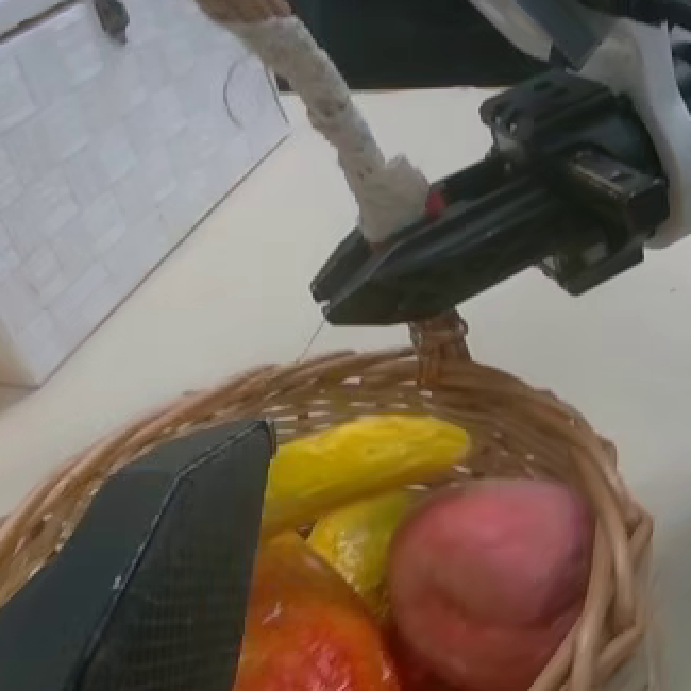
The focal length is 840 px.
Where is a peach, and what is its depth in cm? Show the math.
Position in the image: (485, 583)
Opposite edges: (388, 591), (585, 591)
Size in pixels = 585 - 388 = 197 px
Actual size: about 5.6 cm
Distance from the camera = focal length * actual size / size in pixels = 840 * 5.6 / 197 = 23.9 cm
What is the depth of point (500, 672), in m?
0.217
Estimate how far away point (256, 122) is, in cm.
69.3
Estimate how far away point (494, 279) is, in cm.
24.3
